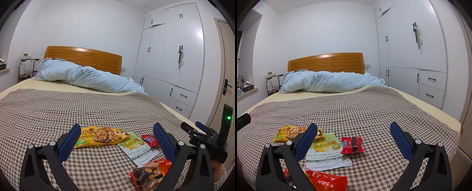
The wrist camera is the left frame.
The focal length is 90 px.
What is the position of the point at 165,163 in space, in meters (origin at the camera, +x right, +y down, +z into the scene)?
(0.127, 0.166, 0.165)

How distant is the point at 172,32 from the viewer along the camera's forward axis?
1113 millimetres

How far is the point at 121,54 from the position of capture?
79.78 inches

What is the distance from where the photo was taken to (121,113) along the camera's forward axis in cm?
55.2

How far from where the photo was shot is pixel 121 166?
0.202 m

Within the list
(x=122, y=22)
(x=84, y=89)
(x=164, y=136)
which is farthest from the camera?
(x=122, y=22)

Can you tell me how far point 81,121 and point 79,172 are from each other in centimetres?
25.3

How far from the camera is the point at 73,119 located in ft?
1.211

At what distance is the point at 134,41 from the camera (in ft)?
6.611

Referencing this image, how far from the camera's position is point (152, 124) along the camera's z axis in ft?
1.585

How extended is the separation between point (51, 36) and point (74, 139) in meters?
2.282

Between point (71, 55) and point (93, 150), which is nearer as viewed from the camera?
point (93, 150)

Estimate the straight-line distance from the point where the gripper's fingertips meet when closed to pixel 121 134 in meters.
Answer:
0.216

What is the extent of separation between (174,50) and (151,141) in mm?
1562

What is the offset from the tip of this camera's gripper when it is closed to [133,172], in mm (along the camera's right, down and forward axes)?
(41, 141, 32)

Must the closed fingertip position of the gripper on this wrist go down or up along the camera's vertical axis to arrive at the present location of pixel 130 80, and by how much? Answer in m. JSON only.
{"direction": "up", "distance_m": 0.269}

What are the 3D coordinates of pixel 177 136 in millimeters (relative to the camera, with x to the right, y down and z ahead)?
(345, 210, 392)

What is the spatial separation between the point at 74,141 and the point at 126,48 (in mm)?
2359

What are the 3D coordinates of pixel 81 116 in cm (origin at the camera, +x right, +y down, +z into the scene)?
(-17.0, 8.6, 41.7)

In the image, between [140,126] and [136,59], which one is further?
[136,59]

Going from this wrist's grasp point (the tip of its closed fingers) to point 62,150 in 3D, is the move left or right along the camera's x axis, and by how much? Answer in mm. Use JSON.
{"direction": "left", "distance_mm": 47}

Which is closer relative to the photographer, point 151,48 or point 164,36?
point 164,36

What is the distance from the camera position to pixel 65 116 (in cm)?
37.3

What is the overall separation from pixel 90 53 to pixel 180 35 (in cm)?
182.2

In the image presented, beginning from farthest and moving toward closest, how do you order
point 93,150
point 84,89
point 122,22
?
point 122,22, point 84,89, point 93,150

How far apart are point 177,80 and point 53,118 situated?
1.546 meters

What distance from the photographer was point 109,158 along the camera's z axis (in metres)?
0.227
